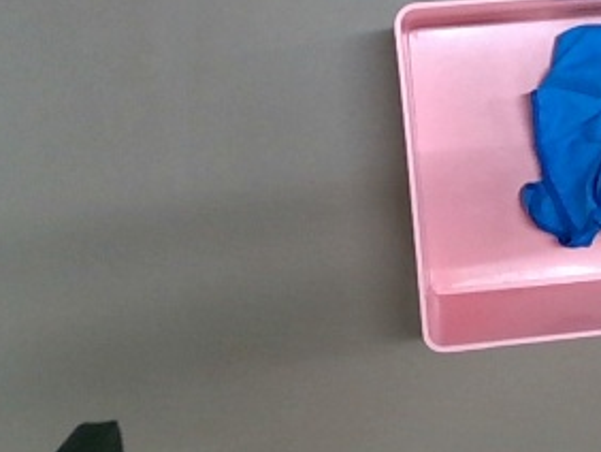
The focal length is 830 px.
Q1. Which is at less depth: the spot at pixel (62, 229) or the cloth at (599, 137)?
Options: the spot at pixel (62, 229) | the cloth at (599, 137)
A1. the cloth at (599, 137)

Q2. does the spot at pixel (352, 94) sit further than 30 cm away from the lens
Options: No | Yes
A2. Yes

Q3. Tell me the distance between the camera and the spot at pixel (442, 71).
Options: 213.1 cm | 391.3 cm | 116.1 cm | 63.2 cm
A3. 63.2 cm

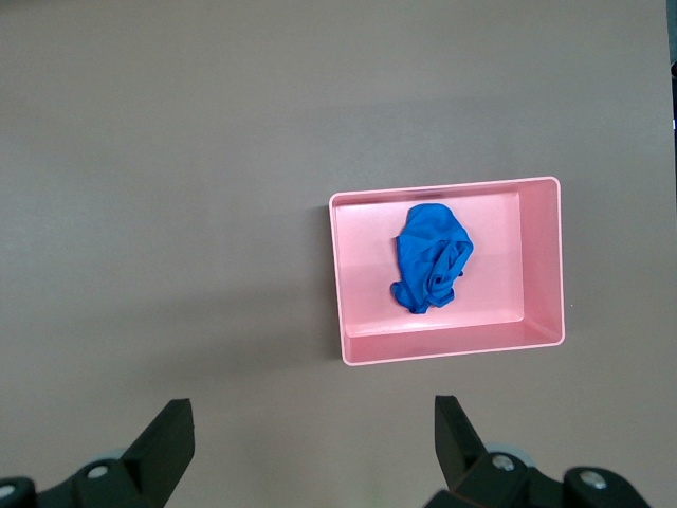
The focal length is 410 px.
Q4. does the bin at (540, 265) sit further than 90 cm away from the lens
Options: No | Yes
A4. No

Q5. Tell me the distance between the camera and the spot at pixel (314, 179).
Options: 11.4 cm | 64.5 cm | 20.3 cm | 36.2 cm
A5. 64.5 cm

